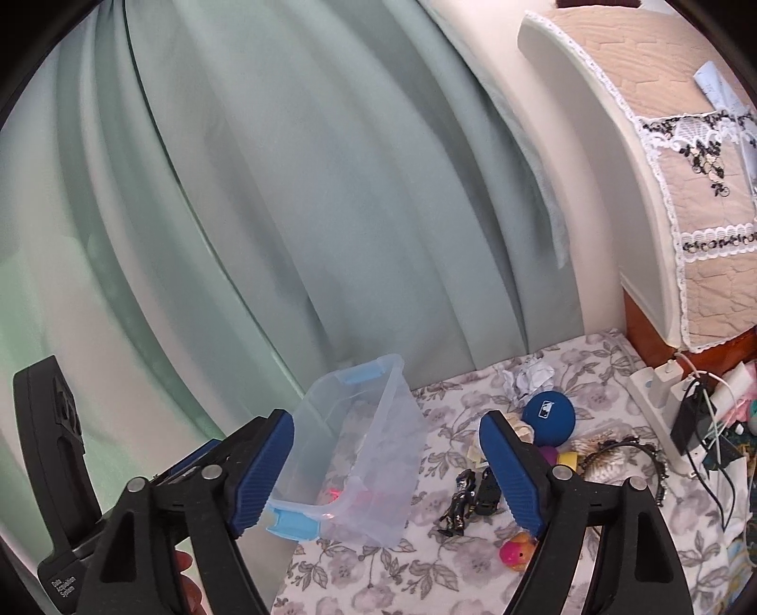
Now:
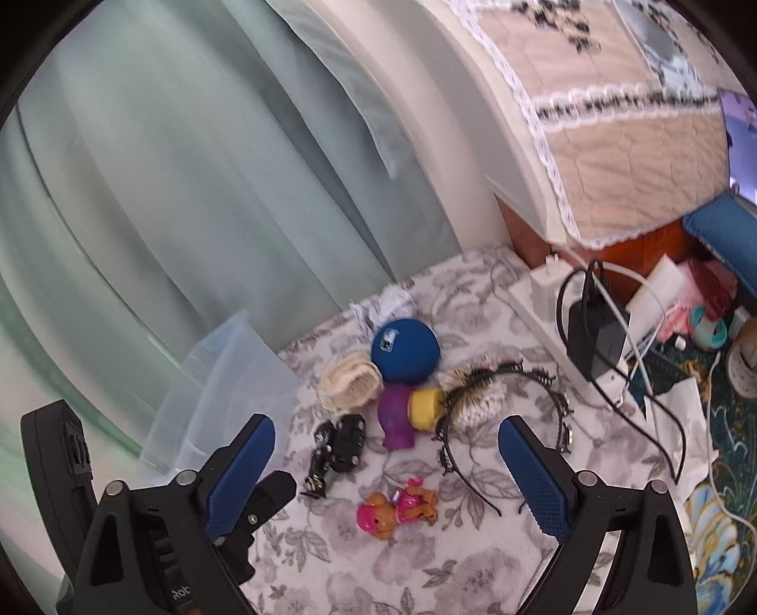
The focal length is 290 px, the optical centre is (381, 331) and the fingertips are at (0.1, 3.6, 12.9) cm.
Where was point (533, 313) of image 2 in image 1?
[647, 399]
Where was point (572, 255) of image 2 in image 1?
[685, 359]
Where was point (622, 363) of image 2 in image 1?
[705, 444]
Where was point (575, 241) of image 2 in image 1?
[686, 346]
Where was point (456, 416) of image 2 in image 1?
[588, 475]
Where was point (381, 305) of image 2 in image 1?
[530, 376]
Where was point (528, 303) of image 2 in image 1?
[644, 391]
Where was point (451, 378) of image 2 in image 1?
[586, 445]
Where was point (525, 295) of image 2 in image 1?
[642, 384]
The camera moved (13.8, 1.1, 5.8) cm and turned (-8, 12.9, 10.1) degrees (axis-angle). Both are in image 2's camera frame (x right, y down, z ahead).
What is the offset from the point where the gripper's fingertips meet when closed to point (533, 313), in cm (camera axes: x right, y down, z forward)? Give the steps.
Match in image 1: (647, 399)
Lens distortion: too large to triangulate
Estimated depth ≈ 28.7 cm
Right of the camera ≈ 16.6 cm
Down from the camera ≈ -2.0 cm
From the fingertips = (right, down, depth) - fingertips = (16.6, -2.0, 28.7) - (0.1, 3.6, 12.9) = (16.5, -5.6, 15.8) cm
If I closed now, would that point be between the fingertips? no
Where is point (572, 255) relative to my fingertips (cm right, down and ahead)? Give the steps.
Match in image 1: (685, 359)
Lens distortion: too large to triangulate
Estimated depth ≈ 24.9 cm
Right of the camera ≈ 20.0 cm
Down from the camera ≈ -8.1 cm
From the fingertips = (right, down, depth) - fingertips = (20.0, -8.1, 24.9) - (0.1, 3.6, 12.9) = (19.9, -11.7, 12.0) cm
If I closed now, would that point be between the fingertips? no
